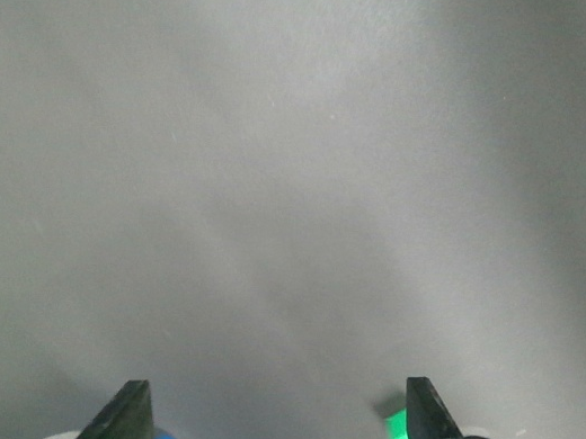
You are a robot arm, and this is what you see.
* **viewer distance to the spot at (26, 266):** 423 millimetres
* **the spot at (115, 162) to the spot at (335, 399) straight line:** 298 millimetres
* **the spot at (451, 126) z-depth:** 347 millimetres
